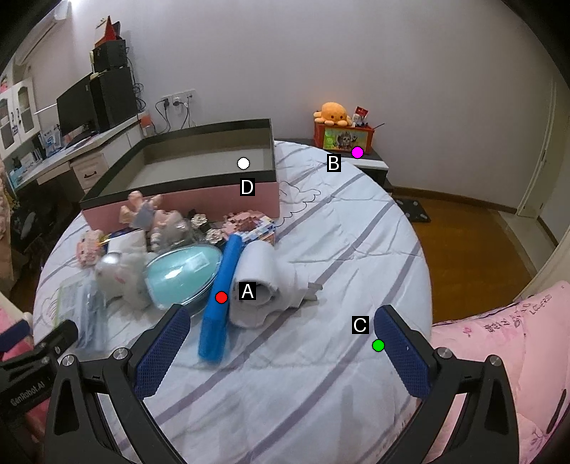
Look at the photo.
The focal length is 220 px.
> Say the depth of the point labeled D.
34.5 centimeters
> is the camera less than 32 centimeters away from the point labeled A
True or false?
true
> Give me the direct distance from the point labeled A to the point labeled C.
12.3 centimeters
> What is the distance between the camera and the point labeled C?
14.3 centimeters
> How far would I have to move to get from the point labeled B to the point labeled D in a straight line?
102.0 centimeters
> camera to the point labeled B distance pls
113.3 centimeters
